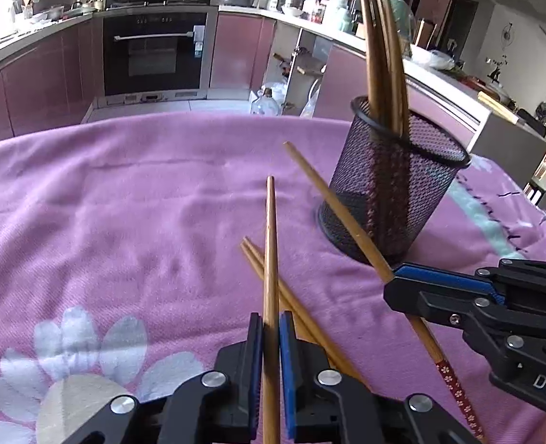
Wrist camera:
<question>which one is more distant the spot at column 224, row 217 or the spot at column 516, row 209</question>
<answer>the spot at column 516, row 209</answer>
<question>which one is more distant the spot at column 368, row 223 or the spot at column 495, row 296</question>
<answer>the spot at column 368, row 223</answer>
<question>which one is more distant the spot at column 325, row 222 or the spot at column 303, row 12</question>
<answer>the spot at column 303, row 12</answer>
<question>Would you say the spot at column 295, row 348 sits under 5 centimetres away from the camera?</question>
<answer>no</answer>
